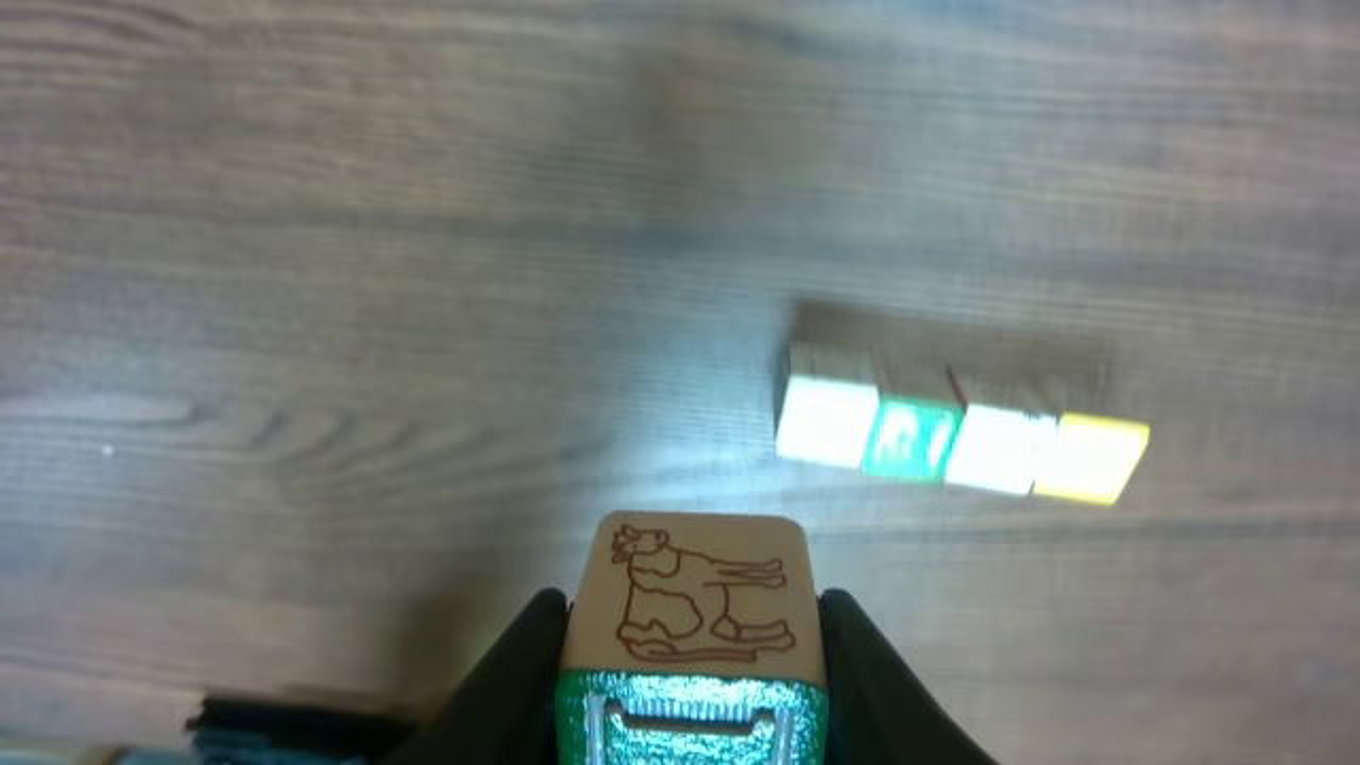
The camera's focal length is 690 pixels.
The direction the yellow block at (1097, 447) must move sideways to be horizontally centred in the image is left.
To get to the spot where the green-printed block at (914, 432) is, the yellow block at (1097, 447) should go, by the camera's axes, 6.1 cm left, 0.5 cm up and 0.4 cm forward.
